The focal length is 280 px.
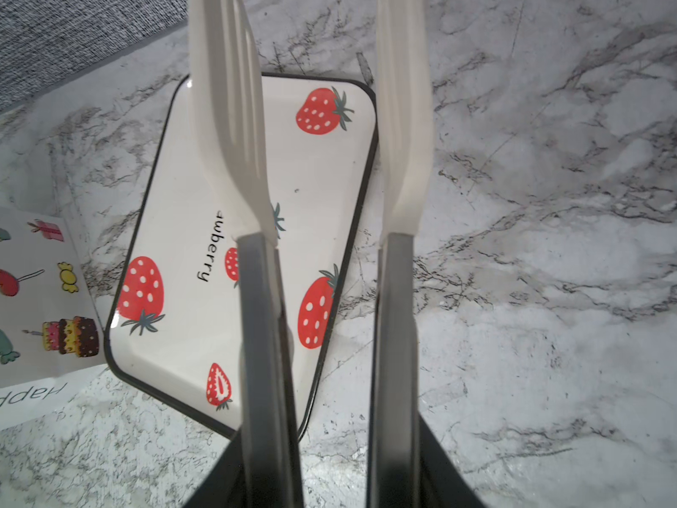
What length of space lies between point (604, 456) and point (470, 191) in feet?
0.705

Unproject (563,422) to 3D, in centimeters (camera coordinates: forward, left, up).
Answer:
(22.7, -17.6, -12.3)

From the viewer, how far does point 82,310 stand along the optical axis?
0.354m

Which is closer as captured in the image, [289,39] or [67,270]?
[289,39]

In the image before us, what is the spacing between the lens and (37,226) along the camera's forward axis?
0.359 metres

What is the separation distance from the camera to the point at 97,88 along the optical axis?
1.347 feet

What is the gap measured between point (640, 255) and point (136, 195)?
0.525m

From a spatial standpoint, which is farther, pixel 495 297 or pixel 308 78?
pixel 308 78

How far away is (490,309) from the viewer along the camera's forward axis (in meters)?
0.248

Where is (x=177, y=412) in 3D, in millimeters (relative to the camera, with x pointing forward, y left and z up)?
(320, 179, -165)

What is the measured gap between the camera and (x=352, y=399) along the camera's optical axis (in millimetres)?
271

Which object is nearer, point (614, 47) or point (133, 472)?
point (614, 47)

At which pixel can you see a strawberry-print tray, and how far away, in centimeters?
(188, 176), 34.0 centimeters

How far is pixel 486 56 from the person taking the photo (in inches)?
10.52

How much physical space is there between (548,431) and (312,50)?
1.345ft

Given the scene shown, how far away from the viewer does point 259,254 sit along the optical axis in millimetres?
71

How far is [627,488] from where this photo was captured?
0.703 feet

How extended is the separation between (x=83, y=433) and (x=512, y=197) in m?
0.541
